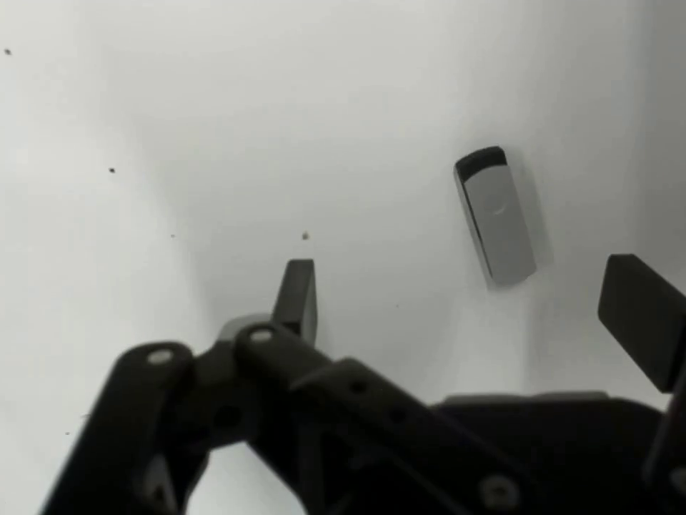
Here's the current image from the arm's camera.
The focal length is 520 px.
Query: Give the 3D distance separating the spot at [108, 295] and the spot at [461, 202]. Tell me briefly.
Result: approx 15.2 centimeters
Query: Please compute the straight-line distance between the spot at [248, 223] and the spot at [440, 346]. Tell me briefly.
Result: Approximately 10.0 centimeters.
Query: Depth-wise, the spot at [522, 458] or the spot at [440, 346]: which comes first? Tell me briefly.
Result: the spot at [522, 458]
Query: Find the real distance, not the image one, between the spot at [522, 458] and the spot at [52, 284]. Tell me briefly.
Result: Best guess: 21.3 centimeters.
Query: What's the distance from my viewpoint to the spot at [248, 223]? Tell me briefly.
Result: About 21.4 centimeters.
